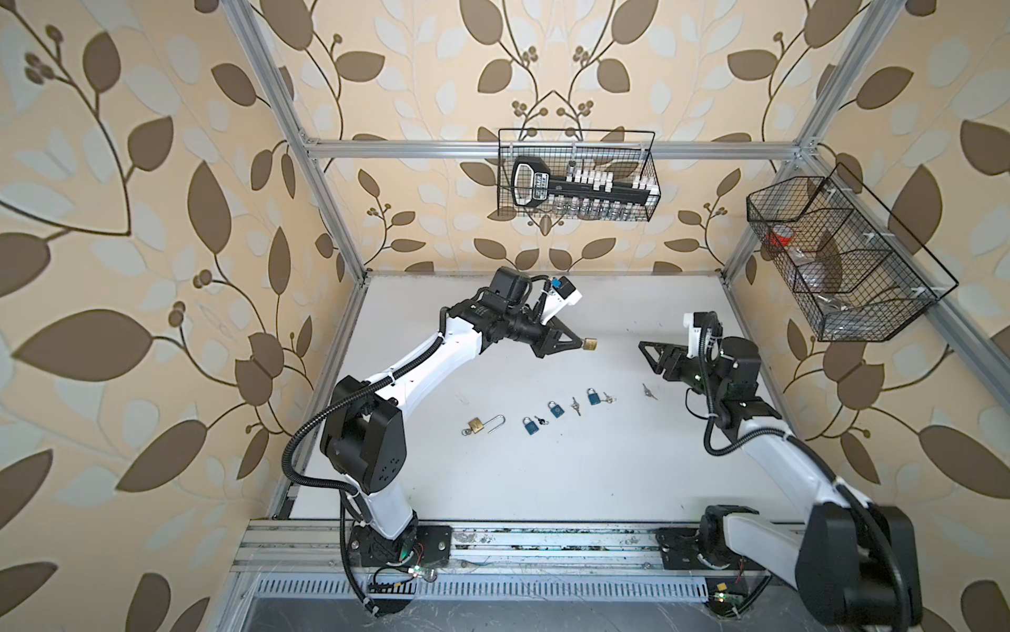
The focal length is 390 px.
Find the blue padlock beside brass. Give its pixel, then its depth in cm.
(532, 428), 90.4 cm
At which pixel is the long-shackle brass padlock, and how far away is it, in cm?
(475, 425), 90.6 cm
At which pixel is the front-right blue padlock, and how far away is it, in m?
(593, 398), 0.951 m
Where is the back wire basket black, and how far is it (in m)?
(589, 175), 0.831 m
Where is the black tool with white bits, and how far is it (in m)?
(533, 185), 0.863 m
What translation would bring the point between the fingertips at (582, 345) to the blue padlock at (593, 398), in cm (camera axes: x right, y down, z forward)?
5.7, 14.7, 18.6
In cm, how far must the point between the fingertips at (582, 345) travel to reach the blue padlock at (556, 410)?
24.0
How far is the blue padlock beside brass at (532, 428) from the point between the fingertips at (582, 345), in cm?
26.6
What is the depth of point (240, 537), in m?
0.77
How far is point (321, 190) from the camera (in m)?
1.02
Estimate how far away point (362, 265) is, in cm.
125.1
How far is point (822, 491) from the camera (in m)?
0.45
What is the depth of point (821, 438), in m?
0.89
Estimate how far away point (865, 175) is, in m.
0.78
